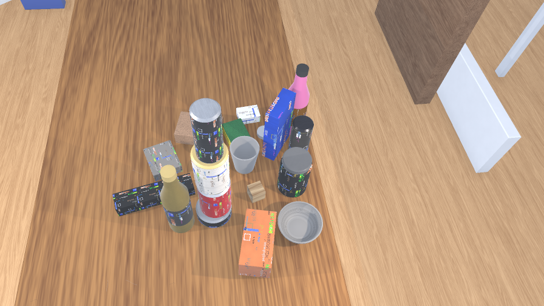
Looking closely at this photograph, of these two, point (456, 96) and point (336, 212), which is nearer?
point (336, 212)

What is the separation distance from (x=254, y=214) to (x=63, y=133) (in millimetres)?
584

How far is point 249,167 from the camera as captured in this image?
103.3cm

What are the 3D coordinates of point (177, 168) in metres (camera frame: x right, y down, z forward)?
(-0.240, 0.039, 1.035)

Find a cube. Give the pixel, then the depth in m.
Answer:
(255, 191), 0.998 m

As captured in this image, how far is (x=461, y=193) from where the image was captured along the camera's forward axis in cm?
202.2

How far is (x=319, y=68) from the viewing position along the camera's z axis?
245.4 centimetres

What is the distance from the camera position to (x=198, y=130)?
689mm

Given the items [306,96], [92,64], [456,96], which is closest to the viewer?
[306,96]

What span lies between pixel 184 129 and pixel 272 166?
0.26m

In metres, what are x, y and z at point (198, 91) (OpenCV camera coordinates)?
(-0.221, -0.184, 1.215)

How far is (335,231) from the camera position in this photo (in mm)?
1866

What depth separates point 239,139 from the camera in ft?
3.39

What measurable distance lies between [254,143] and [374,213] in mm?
1087

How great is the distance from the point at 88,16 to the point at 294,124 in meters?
0.86

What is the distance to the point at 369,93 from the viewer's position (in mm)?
2363

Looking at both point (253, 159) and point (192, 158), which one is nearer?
point (192, 158)

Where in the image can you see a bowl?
(300, 222)

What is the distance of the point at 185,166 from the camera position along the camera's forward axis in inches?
41.99

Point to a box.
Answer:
[257,243]
